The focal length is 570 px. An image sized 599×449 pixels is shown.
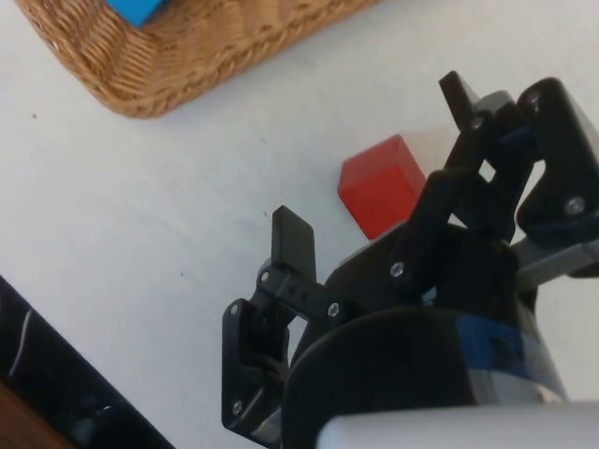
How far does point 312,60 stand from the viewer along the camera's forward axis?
40.5 centimetres

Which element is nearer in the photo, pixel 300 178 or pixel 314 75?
pixel 314 75

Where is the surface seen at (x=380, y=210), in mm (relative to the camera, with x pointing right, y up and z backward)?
(57, 17, -408)

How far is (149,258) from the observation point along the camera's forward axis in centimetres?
53.4

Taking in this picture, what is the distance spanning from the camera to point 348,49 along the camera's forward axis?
0.40 metres

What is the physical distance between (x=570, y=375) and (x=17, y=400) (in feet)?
2.21

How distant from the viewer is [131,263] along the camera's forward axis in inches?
21.29

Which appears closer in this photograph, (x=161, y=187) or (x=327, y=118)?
(x=327, y=118)

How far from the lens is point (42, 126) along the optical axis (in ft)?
1.55

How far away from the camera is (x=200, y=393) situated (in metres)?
0.63

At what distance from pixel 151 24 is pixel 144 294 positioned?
26.7cm

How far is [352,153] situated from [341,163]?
1.2 centimetres

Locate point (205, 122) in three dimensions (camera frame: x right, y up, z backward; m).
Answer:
(-0.075, 0.088, -0.445)

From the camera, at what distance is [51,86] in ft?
1.47

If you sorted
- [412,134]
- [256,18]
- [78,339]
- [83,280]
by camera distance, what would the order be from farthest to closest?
[78,339]
[83,280]
[412,134]
[256,18]

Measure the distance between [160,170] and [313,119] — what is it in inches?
5.48

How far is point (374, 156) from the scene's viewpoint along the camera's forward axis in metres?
0.42

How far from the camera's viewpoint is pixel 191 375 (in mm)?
620

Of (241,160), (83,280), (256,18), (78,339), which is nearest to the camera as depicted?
(256,18)

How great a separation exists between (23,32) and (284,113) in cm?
20.3

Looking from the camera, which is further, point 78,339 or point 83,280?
point 78,339

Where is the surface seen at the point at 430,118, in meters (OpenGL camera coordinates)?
(0.094, 0.085, -0.415)

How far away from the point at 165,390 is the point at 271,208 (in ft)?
0.93
